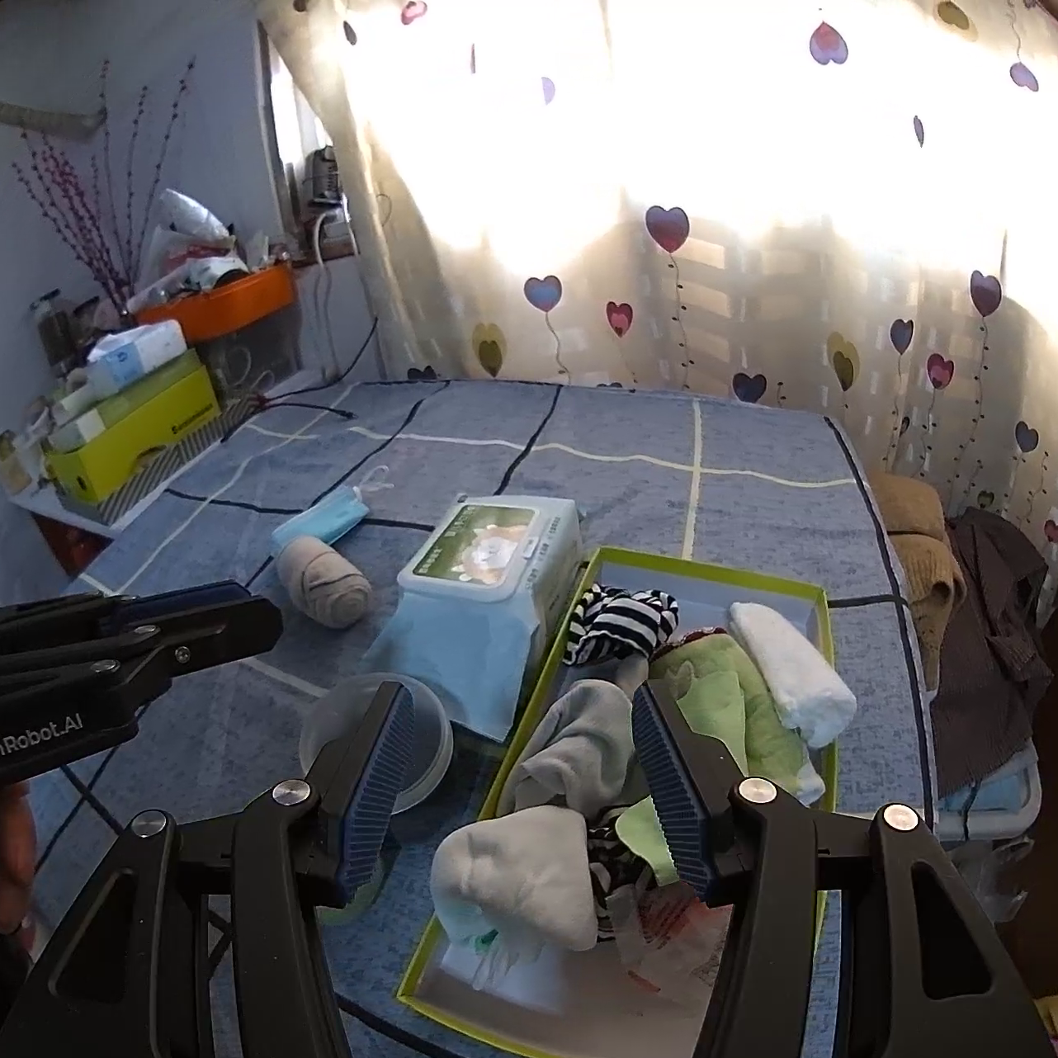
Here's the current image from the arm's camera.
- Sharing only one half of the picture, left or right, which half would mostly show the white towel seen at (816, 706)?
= right
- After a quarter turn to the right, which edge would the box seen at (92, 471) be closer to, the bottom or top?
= top
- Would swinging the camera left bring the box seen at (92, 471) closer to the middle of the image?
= yes
